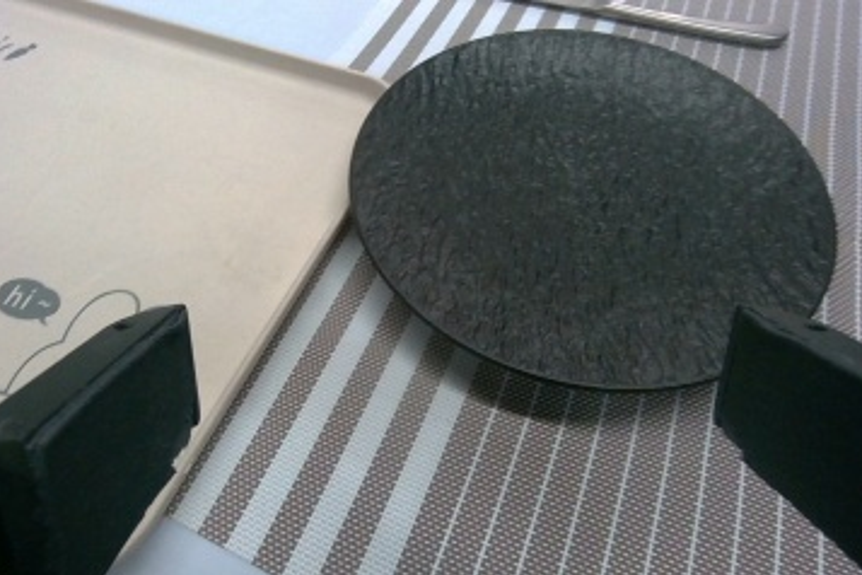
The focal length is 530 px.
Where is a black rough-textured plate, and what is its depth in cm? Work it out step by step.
Position in the image: (592, 204)
Edges: (353, 210), (831, 210)
Size in pixels = 831 − 353 = 478 px
Physical size ≈ 20.4 cm
Depth = focal length × physical size / size in pixels = 530 × 20.4 / 478 = 22.6 cm
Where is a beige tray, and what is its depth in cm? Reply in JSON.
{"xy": [121, 148], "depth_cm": 28.1}
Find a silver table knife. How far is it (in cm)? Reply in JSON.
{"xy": [766, 35], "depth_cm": 31.2}
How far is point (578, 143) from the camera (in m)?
0.260
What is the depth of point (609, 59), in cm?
28.0
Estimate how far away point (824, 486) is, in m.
0.071
